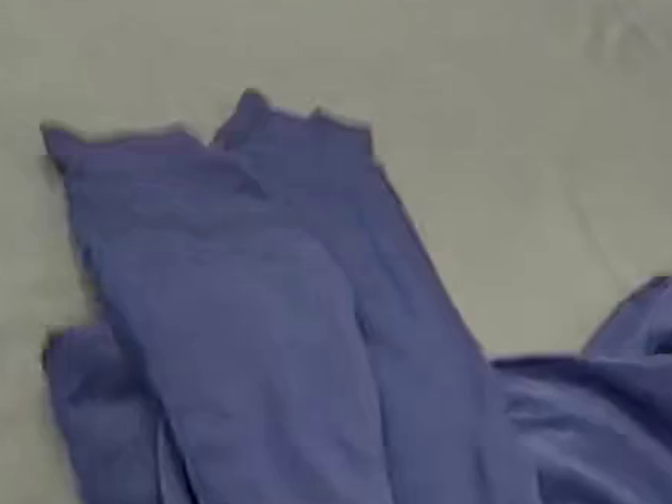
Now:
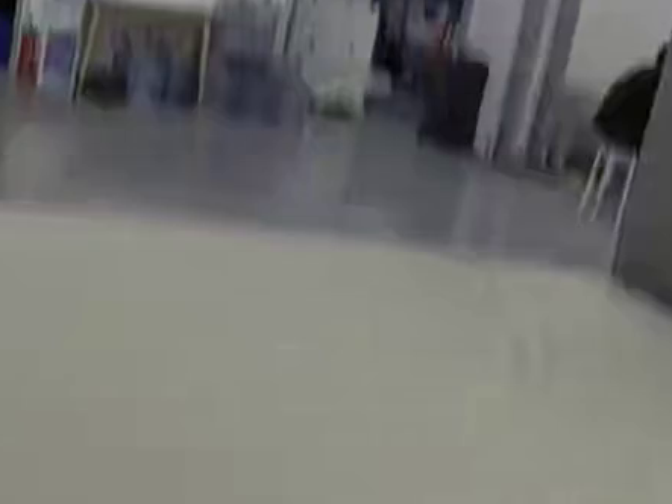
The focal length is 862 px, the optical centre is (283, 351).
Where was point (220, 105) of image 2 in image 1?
out of view
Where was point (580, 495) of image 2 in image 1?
[648, 143]
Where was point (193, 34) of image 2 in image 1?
out of view
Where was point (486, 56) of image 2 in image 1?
out of view
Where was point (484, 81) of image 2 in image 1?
out of view
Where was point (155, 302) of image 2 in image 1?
out of view
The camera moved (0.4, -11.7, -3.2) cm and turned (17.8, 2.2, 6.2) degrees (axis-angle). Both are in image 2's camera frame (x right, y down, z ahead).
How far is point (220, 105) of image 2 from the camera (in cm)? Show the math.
Match in image 1: out of view, so can't triangulate
Depth ≈ 635.6 cm
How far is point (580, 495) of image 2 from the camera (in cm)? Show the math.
Match in image 1: (648, 143)
Lens distortion: too large to triangulate
Depth ≈ 72.9 cm
